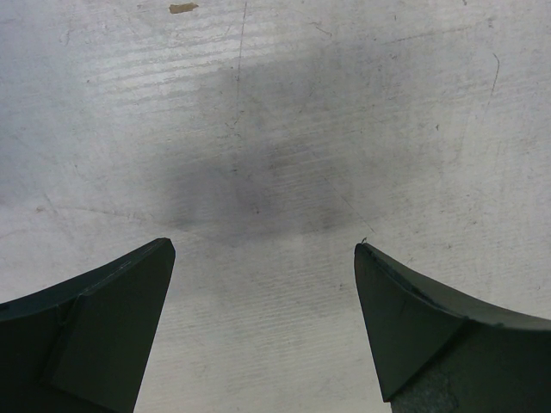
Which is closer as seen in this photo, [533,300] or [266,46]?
[266,46]

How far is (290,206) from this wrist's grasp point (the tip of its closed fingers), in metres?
0.044

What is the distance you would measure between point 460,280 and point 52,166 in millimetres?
244

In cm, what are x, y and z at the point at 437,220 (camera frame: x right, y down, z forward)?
(9.7, 0.6, 19.8)

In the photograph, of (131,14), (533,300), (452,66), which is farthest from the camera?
(533,300)

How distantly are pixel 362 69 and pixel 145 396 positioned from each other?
0.790 feet

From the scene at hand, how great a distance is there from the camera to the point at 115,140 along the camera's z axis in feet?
0.545

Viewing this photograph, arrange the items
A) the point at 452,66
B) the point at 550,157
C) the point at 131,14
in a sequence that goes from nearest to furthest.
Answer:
the point at 131,14
the point at 452,66
the point at 550,157

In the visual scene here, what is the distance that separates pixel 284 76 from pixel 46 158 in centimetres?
12.4

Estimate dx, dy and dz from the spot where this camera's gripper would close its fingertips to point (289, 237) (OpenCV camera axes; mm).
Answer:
(14, -1, 44)

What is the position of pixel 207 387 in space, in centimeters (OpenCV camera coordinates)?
(-4.5, 12.0, 22.8)

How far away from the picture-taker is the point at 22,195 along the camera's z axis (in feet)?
0.562

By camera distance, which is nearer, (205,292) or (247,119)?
(247,119)

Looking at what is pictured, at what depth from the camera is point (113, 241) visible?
185 mm

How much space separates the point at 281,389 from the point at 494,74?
231mm

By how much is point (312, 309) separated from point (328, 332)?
0.87 inches

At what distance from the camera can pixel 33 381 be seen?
0.066 m

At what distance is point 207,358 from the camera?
219mm

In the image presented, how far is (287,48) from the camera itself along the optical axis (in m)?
0.159

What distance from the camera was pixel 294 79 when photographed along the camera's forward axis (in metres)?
0.164

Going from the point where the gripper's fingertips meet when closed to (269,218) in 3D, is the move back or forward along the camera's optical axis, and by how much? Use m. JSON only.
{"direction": "forward", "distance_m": 0.039}

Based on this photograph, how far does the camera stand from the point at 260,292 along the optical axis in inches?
8.06

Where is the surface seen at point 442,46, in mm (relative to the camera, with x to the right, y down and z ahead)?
(83, -80, 165)

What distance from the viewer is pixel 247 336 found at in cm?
21.5

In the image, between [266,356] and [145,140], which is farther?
[266,356]

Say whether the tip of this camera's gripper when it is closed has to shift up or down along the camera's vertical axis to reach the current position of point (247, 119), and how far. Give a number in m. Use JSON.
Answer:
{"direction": "up", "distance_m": 0.062}

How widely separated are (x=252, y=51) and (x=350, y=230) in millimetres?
108
